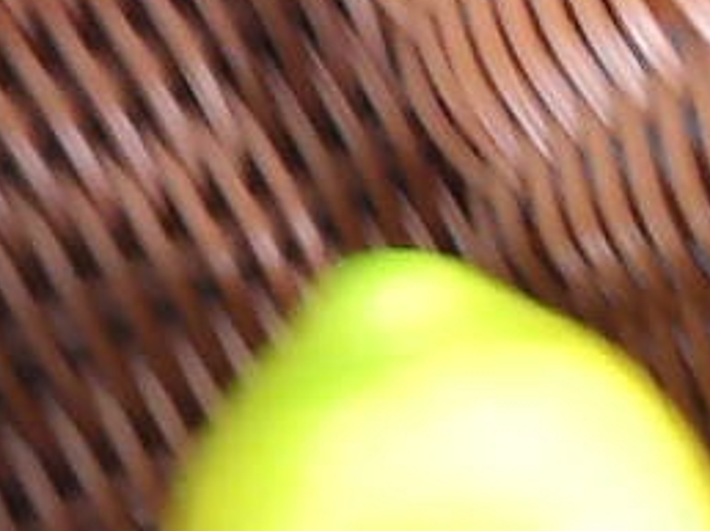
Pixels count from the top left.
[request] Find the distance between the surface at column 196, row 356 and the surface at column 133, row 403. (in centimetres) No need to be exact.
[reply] A straight line from the surface at column 196, row 356 to the surface at column 133, row 403 would be 1cm long.
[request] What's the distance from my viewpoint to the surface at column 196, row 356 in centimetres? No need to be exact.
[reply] The estimated depth of the surface at column 196, row 356 from the camera is 15cm.
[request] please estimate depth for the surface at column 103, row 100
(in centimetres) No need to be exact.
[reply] In this image, the depth of the surface at column 103, row 100 is roughly 15cm.
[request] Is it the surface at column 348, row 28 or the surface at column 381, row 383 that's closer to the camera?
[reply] When the surface at column 348, row 28 and the surface at column 381, row 383 are compared by distance to the camera, the closer is the surface at column 381, row 383.
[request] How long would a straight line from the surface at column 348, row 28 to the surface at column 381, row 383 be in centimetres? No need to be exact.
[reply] A straight line from the surface at column 348, row 28 to the surface at column 381, row 383 would be 6cm long.
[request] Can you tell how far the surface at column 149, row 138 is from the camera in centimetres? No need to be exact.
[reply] From where the picture was taken, the surface at column 149, row 138 is about 15cm away.
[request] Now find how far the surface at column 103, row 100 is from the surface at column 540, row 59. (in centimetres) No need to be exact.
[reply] In the real scene, the surface at column 540, row 59 and the surface at column 103, row 100 are separated by 5cm, point to point.
